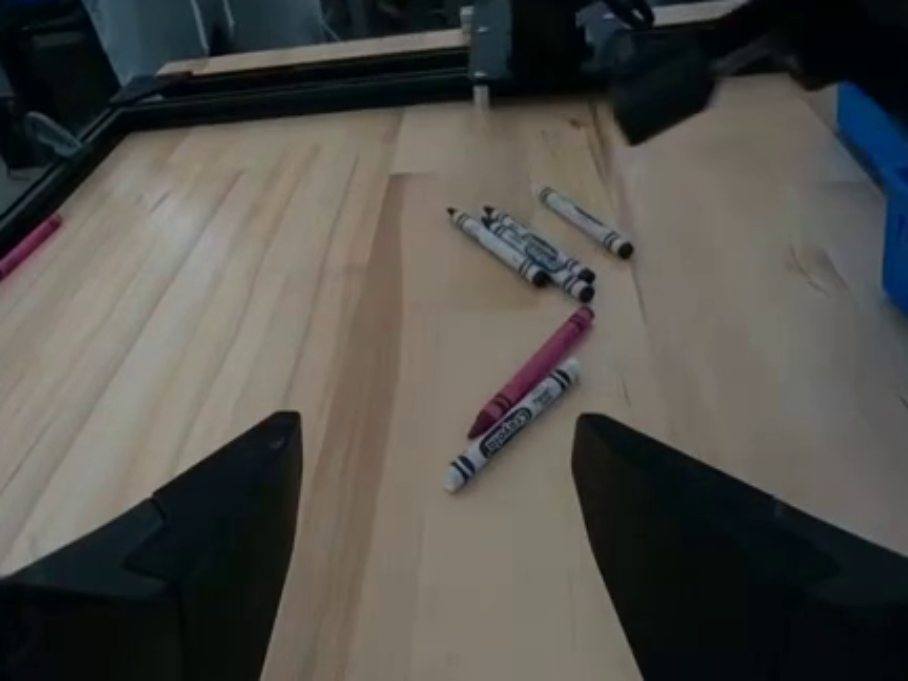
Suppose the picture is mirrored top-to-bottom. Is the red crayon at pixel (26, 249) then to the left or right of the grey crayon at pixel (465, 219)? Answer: left
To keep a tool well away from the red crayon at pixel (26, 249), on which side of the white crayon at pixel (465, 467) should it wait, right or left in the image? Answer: right
